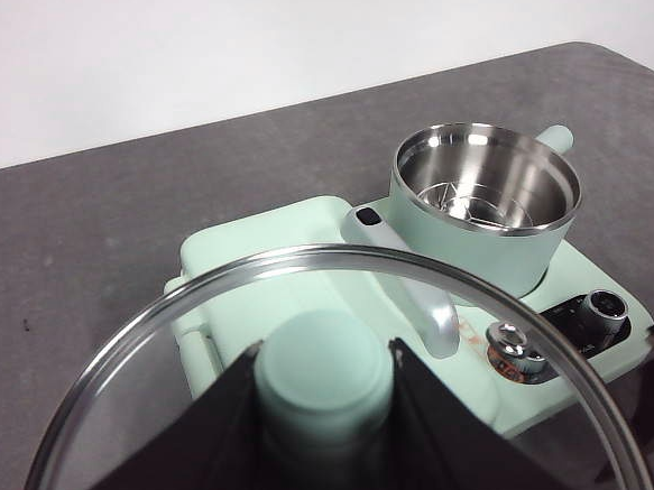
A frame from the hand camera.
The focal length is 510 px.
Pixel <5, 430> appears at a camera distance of 0.403 m.
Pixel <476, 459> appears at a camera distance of 0.075 m.
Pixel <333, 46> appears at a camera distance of 0.765 m.
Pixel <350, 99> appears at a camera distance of 0.812 m.
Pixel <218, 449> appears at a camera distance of 0.083 m.
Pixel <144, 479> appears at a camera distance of 0.073 m.
